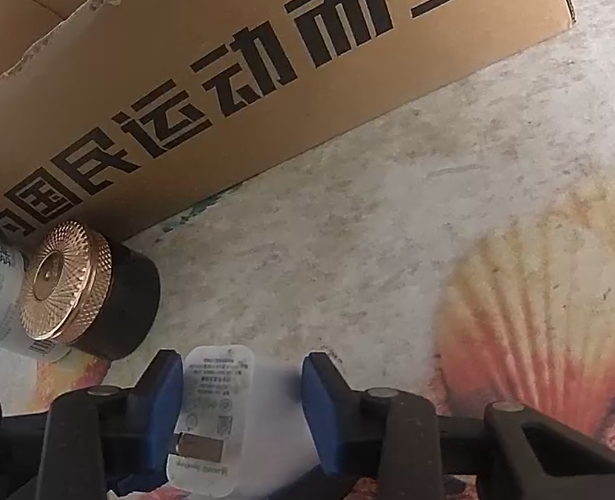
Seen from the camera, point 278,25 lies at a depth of 6.9 in.
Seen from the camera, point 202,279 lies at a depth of 9.8 in.
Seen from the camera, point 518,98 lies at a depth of 7.6 in.
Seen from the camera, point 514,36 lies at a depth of 7.5 in.
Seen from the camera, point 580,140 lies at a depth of 6.8 in.
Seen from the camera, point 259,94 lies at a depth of 8.1 in.
